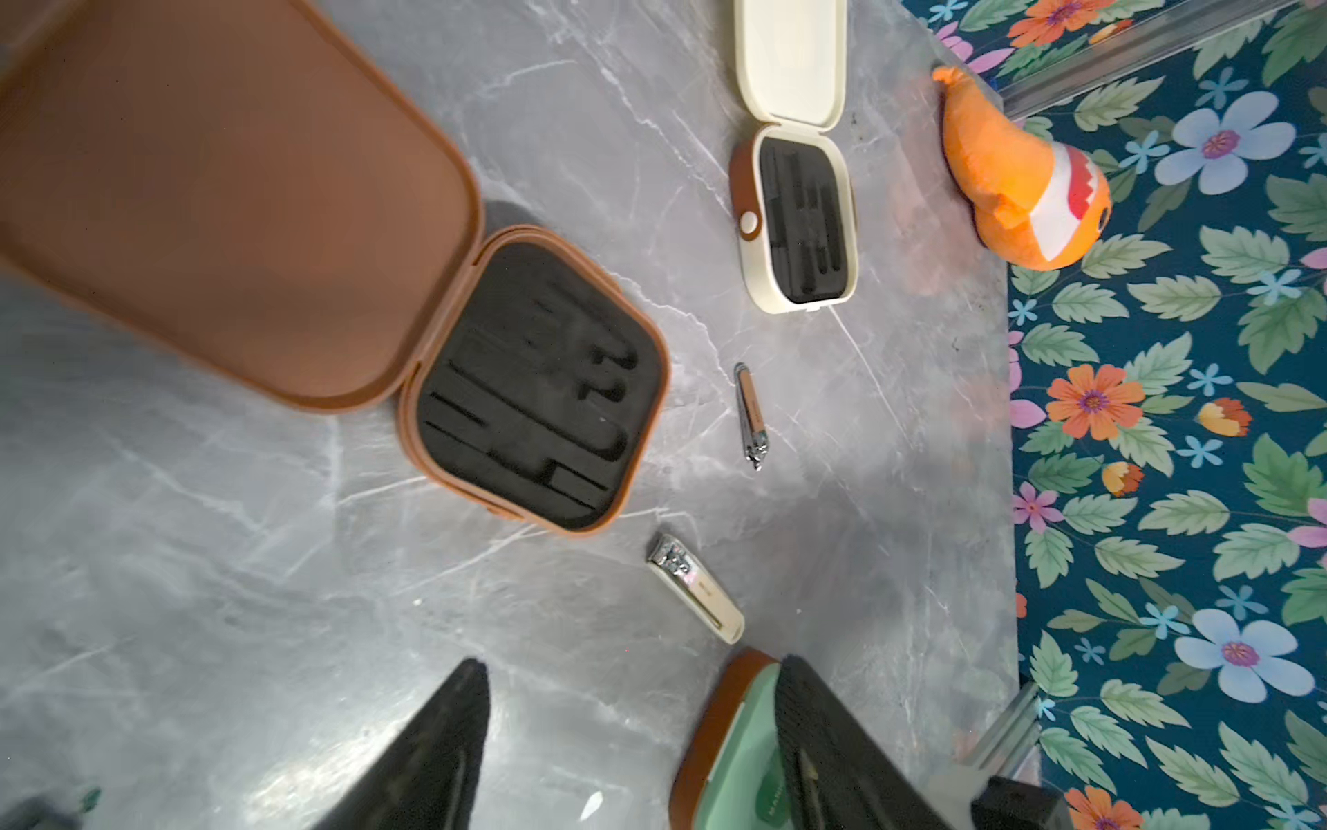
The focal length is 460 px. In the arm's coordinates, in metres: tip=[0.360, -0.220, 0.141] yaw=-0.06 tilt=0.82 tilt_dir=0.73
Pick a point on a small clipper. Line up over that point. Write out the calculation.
Small clipper: pixel (670, 560)
Going straight down, the gripper lands at: (465, 568)
Error right in the image ≈ 0.103 m
Error up in the image ≈ -0.009 m
Image right, in the arm's axes = (cos(yaw), sin(yaw)) = (cos(-0.06), sin(-0.06)) = (0.998, -0.060)
Image up, in the arm's axes = (-sin(yaw), cos(yaw)) = (0.060, 0.998)
Move = error right × image right + error up × image up = 0.103 × (0.998, -0.060) + (-0.009) × (0.060, 0.998) = (0.102, -0.015) m
New position = tip + move = (0.360, -0.220) + (0.102, -0.015) = (0.462, -0.235) m
Length of the move = √(0.102² + (-0.015)²) = 0.103 m
Already lined up (within 0.02 m)? 0.103 ≥ 0.02, so no
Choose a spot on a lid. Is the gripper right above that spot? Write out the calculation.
Lid: pixel (790, 32)
Going straight down, the gripper lands at: (465, 568)
Error right in the image ≈ 0.174 m
Error up in the image ≈ 0.285 m
Image right, in the arm's axes = (cos(yaw), sin(yaw)) = (cos(-0.06), sin(-0.06)) = (0.998, -0.060)
Image up, in the arm's axes = (-sin(yaw), cos(yaw)) = (0.060, 0.998)
Move = error right × image right + error up × image up = 0.174 × (0.998, -0.060) + 0.285 × (0.060, 0.998) = (0.191, 0.274) m
New position = tip + move = (0.360, -0.220) + (0.191, 0.274) = (0.551, 0.054) m
Length of the move = √(0.191² + 0.274²) = 0.334 m
Lined up (within 0.02 m)? 0.334 ≥ 0.02, so no
